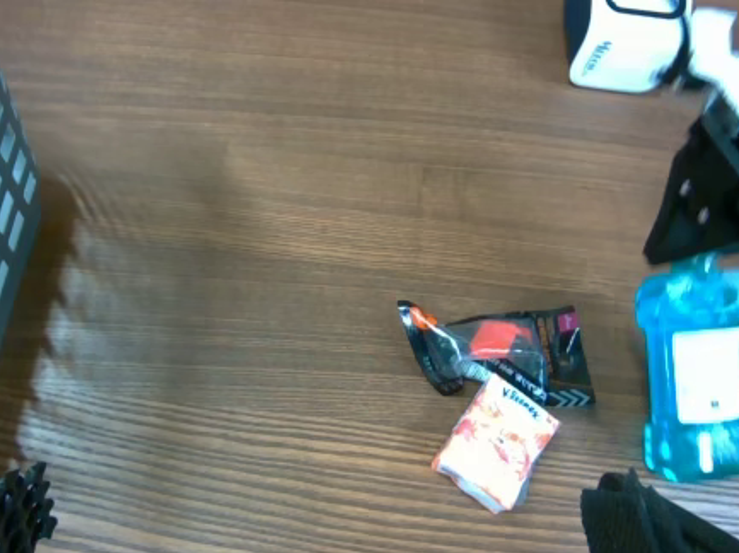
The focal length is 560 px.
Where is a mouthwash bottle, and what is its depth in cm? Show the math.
Position in the image: (698, 299)
Edges: (692, 259), (708, 477)
Size in the image = sqrt((708 - 692)^2 + (477 - 259)^2) = 219 px
True size ≈ 13.7 cm
Distance from the camera = focal length * true size / size in the image = 560 * 13.7 / 219 = 35.0 cm
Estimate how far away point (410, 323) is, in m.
0.38
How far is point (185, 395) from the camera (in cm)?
37.7
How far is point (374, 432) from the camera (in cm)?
37.7
